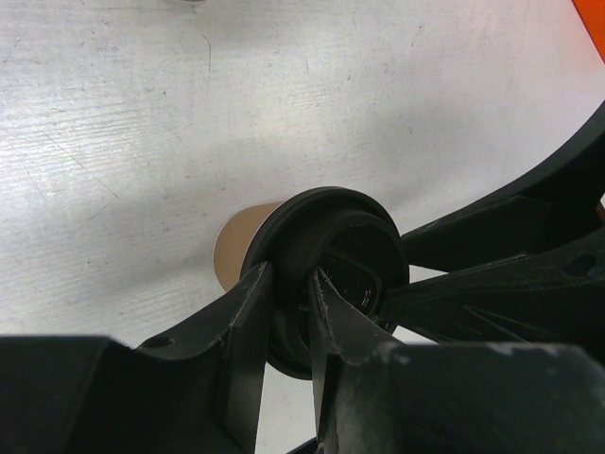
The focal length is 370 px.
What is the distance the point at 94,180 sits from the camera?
205 millimetres

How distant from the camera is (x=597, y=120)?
157mm

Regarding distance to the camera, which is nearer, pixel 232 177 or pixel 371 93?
pixel 232 177

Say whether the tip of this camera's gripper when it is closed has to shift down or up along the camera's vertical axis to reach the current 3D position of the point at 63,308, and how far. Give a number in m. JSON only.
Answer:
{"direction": "down", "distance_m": 0.026}

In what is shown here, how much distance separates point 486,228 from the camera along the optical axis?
0.183 metres

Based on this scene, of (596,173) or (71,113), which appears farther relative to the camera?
(71,113)

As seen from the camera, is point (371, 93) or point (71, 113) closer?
point (71, 113)

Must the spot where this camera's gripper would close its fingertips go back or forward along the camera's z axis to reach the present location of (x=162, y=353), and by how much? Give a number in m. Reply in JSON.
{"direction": "back", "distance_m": 0.085}

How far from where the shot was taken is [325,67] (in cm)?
26.4

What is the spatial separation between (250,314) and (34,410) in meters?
0.067

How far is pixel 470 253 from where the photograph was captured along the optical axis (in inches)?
7.60

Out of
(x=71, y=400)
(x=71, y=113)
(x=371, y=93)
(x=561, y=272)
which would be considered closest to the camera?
(x=71, y=400)

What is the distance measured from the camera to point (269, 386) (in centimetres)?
27.4

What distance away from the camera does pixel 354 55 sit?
0.898 feet

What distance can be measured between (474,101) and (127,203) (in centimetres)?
30.7

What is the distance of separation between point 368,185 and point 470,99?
0.455 ft

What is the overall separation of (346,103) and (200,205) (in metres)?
0.131

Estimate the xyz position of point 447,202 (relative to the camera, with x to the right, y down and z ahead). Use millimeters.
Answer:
(134, -26, 338)

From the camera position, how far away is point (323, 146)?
27.1 cm

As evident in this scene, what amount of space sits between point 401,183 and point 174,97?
0.187 meters

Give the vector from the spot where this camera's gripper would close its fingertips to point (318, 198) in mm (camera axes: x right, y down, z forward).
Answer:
(12, -31, 10)

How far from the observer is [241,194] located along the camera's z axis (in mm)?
246

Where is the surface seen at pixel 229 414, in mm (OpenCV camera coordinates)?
(-14, 35, 71)

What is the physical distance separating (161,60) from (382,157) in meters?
0.173

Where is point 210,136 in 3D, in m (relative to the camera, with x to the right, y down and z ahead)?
(-0.056, -0.059, 0.232)

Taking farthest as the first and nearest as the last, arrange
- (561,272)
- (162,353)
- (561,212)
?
(561,212) > (561,272) > (162,353)

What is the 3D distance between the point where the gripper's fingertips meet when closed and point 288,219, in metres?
0.023
